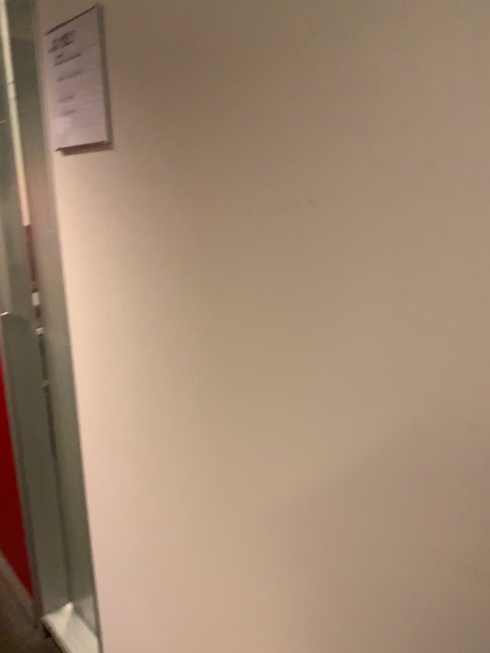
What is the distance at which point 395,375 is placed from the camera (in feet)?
1.89

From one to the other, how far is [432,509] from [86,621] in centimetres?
160

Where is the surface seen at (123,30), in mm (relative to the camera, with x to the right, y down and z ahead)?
(-187, -455, 857)

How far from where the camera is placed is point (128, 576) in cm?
122

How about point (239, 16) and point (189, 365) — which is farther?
point (189, 365)

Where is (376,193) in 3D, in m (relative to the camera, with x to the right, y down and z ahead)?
(0.13, -0.13, 0.55)

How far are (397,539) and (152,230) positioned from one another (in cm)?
56

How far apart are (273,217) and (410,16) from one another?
25 centimetres

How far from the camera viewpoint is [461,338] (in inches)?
20.0

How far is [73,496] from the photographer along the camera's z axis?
5.66ft

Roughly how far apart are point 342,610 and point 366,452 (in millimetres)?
226

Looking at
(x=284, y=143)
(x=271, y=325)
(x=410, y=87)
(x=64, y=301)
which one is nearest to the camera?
(x=410, y=87)

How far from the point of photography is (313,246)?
0.63 metres

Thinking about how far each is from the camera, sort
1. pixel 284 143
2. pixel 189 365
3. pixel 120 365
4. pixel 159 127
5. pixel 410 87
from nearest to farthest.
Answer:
pixel 410 87 → pixel 284 143 → pixel 159 127 → pixel 189 365 → pixel 120 365

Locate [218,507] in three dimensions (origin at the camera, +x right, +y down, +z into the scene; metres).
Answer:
(-0.04, 0.28, 0.88)

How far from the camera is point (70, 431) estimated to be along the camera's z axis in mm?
1684

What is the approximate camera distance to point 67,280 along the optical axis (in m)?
1.19

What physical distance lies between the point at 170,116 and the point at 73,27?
35 centimetres

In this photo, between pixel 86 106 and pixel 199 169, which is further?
pixel 86 106

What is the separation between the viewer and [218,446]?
86cm

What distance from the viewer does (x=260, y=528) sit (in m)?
0.81

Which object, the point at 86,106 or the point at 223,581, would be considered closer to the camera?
the point at 223,581

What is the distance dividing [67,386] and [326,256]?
123cm
